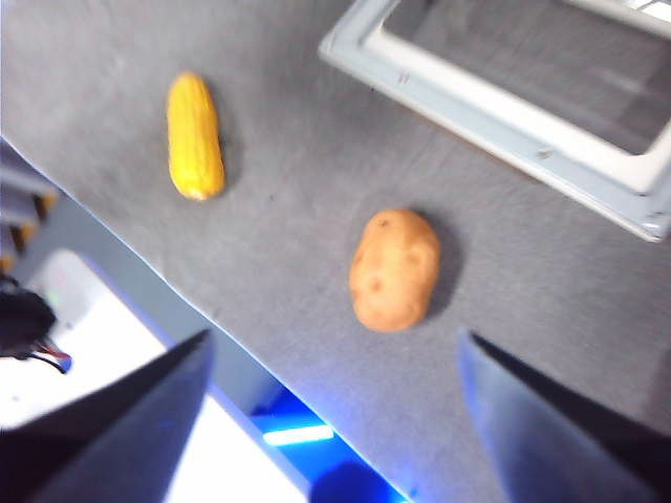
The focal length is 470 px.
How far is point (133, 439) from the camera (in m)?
0.077
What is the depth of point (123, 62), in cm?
54.1
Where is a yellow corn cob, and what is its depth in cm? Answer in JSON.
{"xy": [195, 135], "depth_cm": 43.9}
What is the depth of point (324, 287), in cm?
39.9
